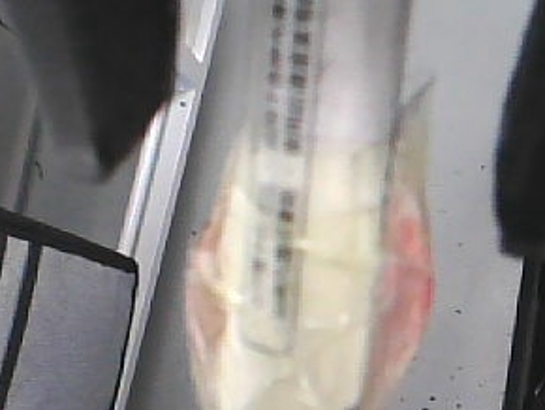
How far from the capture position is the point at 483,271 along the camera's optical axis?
1.022 meters

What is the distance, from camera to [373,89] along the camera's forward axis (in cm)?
8.1

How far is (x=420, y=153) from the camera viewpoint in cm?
9.8

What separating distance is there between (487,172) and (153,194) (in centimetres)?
51.2

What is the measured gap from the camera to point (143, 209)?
2.139 ft

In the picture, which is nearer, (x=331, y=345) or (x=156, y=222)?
(x=331, y=345)

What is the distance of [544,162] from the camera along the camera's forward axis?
0.077 meters

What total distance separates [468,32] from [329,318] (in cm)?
105.2

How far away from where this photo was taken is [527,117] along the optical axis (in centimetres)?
7.6

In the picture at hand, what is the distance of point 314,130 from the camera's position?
81 mm

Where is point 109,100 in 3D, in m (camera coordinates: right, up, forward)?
(-0.015, 0.009, 0.084)

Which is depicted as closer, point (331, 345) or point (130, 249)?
point (331, 345)

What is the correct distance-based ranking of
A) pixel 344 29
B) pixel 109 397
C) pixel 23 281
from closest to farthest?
pixel 344 29, pixel 23 281, pixel 109 397

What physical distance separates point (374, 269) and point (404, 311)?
1.3cm

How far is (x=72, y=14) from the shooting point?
0.249 ft

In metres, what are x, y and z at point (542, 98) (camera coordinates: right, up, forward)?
(0.021, 0.008, 0.074)

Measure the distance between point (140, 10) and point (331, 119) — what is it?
20 millimetres

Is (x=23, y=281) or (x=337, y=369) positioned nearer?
(x=337, y=369)

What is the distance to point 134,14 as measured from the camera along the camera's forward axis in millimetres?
83

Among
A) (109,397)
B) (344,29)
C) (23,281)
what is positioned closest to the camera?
(344,29)

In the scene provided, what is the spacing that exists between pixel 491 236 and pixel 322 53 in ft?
3.232

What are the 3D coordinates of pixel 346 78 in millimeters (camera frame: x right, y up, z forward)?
(6, 11, 80)
